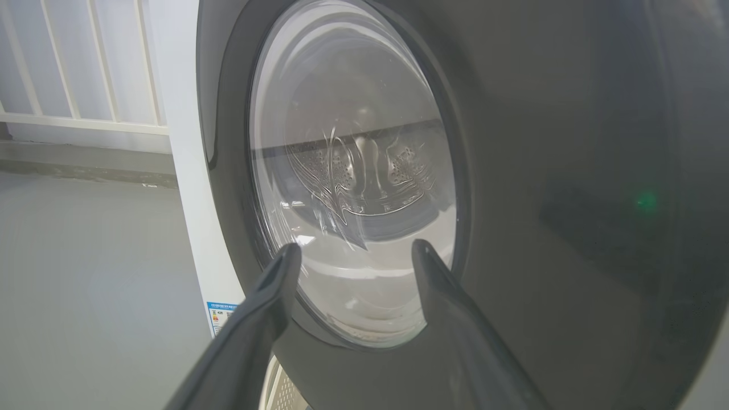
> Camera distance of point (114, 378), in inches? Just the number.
19.9
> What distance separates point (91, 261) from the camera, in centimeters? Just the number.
76.1
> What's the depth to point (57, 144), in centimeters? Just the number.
112.3
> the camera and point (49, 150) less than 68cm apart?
No
